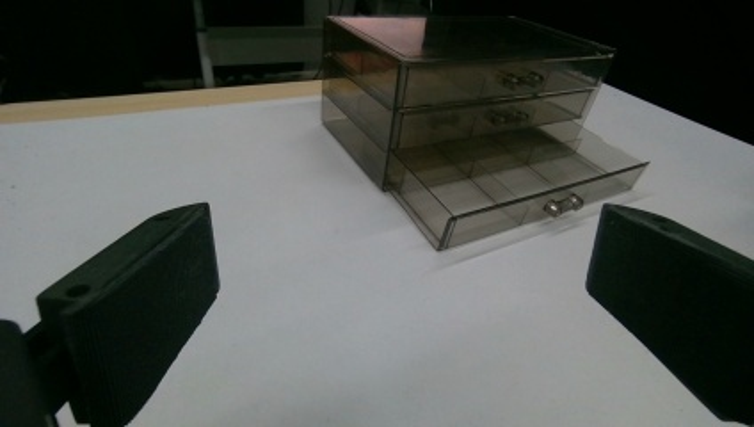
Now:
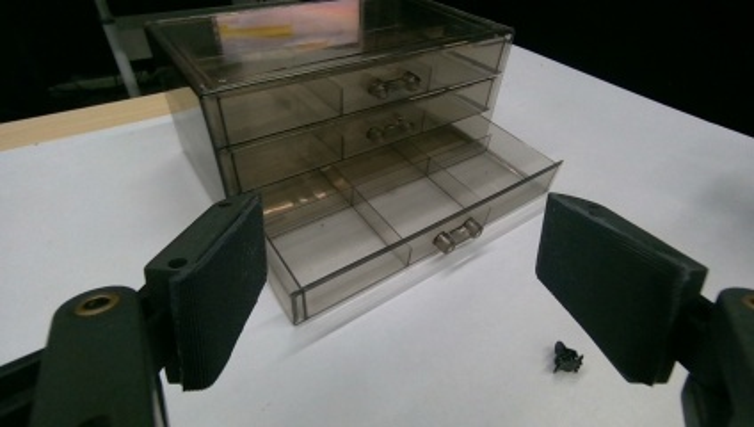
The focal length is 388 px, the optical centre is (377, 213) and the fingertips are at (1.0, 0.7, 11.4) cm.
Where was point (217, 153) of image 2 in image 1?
[394, 112]
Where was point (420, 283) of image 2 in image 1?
[532, 238]
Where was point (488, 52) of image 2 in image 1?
[590, 67]
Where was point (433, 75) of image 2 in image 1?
[547, 79]
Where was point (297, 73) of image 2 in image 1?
[460, 58]
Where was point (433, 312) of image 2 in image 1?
[545, 258]
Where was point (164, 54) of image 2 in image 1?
[353, 38]
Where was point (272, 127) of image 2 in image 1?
[433, 99]
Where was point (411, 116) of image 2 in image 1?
[525, 110]
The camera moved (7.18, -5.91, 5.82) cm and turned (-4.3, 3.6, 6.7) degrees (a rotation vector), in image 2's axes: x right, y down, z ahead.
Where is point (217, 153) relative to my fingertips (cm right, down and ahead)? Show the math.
Match in image 1: (394, 112)
Lens distortion: small
With the camera's turn undone = (394, 112) rotated by (4.3, -3.6, -6.7) degrees = (356, 80)
Shift in x = 356 − 217 = 139 px
Pixels from centre = 356 − 377 = -21 px
Depth = (focal length × move right − pixels from centre × move ahead) ÷ shift = (388 × 7.18 − (-21) × 5.82) ÷ 139 = (2785.84 − (-122.22)) ÷ 139 = 2908.06 ÷ 139 = 20.9 cm
Right of the camera = (x − centre x) × depth ÷ focal length = (217 − 377) × 20.9 ÷ 388 = -8.6 cm
Down from the camera = (y − centre y) × depth ÷ focal length = (153 − 213) × 20.9 ÷ 388 = -3.2 cm
From the fingertips = (right, down, depth) − fingertips = (-8.6, -3.2, 20.9) − (1.0, 0.7, 11.4) = (-9.6, -3.9, 9.5) cm
Between the fingers? no
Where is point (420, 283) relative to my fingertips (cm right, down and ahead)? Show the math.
Match in image 1: (532, 238)
Lens distortion: small
With the camera's turn undone = (532, 238) rotated by (4.3, -3.6, -6.7) degrees = (505, 192)
Shift in y = 192 − 283 = -91 px
Pixels from centre = 192 − 213 = -21 px
Depth = (focal length × move down − pixels from centre × move ahead) ÷ shift = (388 × (-5.91) − (-21) × 5.82) ÷ (-91) = (-2293.08 − (-122.22)) ÷ (-91) = -2170.86 ÷ (-91) = 23.9 cm
Right of the camera = (x − centre x) × depth ÷ focal length = (420 − 377) × 23.9 ÷ 388 = 2.6 cm
Down from the camera = (y − centre y) × depth ÷ focal length = (283 − 213) × 23.9 ÷ 388 = 4.3 cm
From the fingertips = (right, down, depth) − fingertips = (2.6, 4.3, 23.9) − (1.0, 0.7, 11.4) = (1.6, 3.6, 12.5) cm
Between the fingers? no
